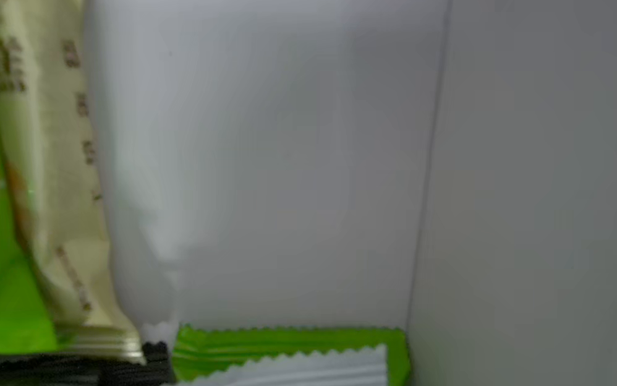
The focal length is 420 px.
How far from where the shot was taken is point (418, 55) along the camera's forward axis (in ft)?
0.302

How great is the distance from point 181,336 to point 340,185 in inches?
1.89

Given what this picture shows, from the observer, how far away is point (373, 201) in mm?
96

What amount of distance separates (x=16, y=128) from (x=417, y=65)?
0.077 m

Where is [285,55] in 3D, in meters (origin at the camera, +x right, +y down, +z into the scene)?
(-0.005, -0.024, 0.087)

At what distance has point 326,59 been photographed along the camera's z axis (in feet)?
0.291

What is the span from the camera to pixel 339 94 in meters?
0.090

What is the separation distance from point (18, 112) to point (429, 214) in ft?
0.273

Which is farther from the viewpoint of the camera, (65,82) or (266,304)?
(266,304)

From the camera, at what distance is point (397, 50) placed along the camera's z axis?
3.58 inches

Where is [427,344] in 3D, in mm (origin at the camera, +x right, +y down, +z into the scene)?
(26, 32, 93)

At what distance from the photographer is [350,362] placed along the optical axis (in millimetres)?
69

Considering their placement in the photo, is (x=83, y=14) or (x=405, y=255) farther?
(x=405, y=255)

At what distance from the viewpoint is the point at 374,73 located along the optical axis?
9.1cm

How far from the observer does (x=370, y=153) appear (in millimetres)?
94

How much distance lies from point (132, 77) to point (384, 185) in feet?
0.184

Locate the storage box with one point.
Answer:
[519, 214]
